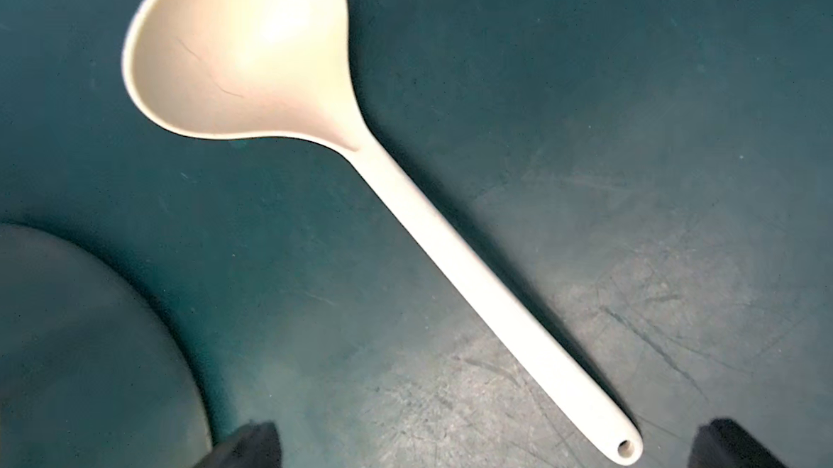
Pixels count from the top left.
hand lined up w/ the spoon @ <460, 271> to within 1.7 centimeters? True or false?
false
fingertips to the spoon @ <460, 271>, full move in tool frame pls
left 1.3 centimeters / down 3.9 centimeters / forward 11.7 centimeters
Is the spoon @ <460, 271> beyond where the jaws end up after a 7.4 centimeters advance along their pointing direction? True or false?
true
